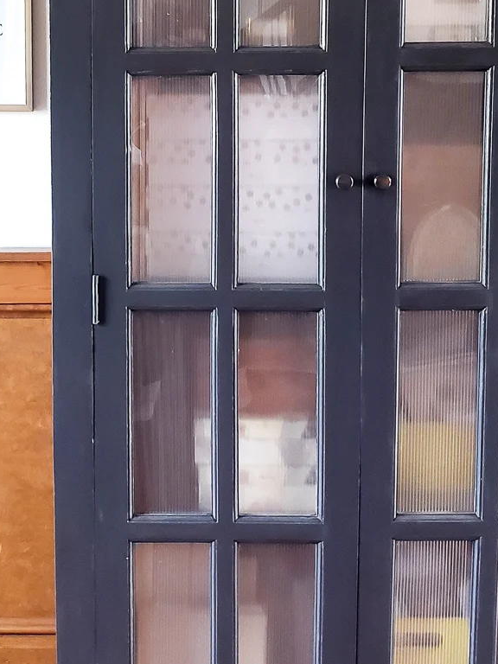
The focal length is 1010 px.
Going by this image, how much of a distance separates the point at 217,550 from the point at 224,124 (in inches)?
28.4

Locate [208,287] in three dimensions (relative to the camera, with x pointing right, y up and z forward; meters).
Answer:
(-0.07, 0.07, 1.68)

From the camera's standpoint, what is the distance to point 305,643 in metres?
1.88

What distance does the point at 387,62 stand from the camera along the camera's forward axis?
161 centimetres

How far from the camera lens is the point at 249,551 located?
1826 millimetres

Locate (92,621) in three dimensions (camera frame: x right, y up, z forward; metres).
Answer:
(-0.27, -0.49, 1.83)

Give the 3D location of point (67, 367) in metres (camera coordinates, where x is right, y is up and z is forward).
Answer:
(-0.30, -0.06, 1.71)

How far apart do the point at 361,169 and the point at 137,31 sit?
428 mm

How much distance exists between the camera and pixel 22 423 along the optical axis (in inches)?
86.6

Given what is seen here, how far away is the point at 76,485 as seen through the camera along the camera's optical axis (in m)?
1.76

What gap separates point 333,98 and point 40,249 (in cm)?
79

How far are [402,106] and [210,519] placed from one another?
0.76 metres

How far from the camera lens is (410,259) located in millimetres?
1715

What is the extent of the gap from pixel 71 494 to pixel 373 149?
0.77 m

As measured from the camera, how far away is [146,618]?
1846mm

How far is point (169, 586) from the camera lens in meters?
1.84

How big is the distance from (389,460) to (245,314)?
342 mm

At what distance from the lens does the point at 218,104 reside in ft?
5.28
